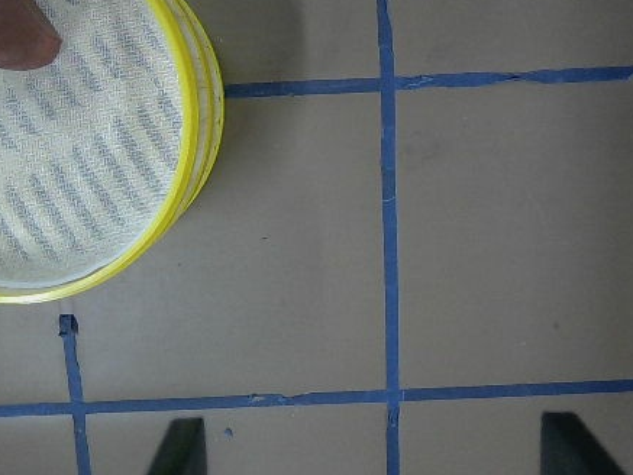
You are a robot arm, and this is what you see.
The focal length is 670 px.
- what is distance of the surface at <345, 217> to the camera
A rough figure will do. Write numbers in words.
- four hundred ninety-nine millimetres
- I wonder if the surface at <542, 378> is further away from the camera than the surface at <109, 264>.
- yes
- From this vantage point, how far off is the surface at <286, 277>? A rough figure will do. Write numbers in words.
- five hundred ten millimetres
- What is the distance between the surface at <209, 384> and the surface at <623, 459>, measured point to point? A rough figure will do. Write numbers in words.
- three hundred thirty-two millimetres
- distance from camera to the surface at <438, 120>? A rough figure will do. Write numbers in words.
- four hundred eighty-two millimetres
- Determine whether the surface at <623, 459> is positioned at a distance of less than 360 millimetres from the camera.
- no
